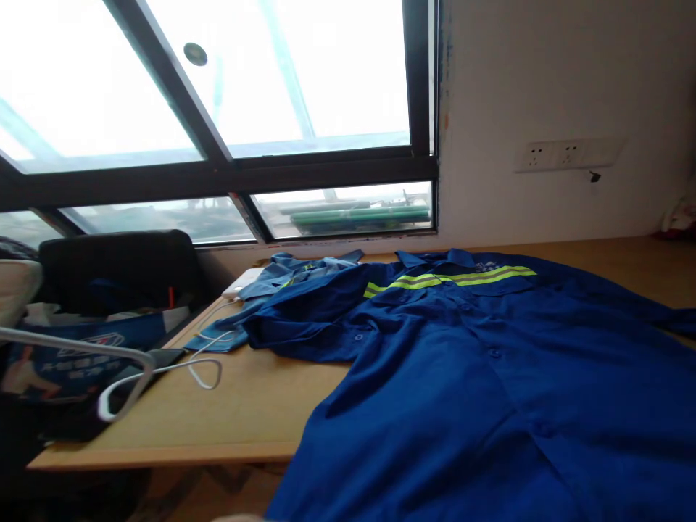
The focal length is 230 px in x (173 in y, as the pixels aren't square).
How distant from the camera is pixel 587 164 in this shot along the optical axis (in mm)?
467

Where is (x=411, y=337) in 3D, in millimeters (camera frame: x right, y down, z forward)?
(111, 180, 390)

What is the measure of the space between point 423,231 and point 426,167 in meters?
0.255

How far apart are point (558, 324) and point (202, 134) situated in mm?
929

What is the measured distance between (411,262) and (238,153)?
61.5 centimetres

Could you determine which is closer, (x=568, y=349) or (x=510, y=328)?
(x=568, y=349)

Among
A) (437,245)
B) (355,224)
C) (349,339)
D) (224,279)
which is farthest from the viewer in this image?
(224,279)

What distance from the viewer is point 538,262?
516mm

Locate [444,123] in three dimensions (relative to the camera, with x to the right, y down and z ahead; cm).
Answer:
(22.4, -42.9, 48.5)

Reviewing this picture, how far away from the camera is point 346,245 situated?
78.9cm

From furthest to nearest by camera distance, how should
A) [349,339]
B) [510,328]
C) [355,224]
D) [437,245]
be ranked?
1. [355,224]
2. [437,245]
3. [349,339]
4. [510,328]

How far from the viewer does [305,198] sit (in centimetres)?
139.3

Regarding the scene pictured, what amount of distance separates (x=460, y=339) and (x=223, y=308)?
54.4cm

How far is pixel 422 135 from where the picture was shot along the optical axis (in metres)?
0.541

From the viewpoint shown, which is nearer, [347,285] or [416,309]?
[416,309]

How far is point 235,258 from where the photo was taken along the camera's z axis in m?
0.873

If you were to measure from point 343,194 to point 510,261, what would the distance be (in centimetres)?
103.5

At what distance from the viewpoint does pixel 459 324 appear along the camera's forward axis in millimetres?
393

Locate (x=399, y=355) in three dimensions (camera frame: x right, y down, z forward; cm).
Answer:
(8.2, 20.0, 35.6)

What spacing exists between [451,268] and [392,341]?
311 mm

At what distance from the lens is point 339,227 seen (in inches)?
32.74

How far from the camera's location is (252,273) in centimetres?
75.7

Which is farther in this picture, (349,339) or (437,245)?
(437,245)
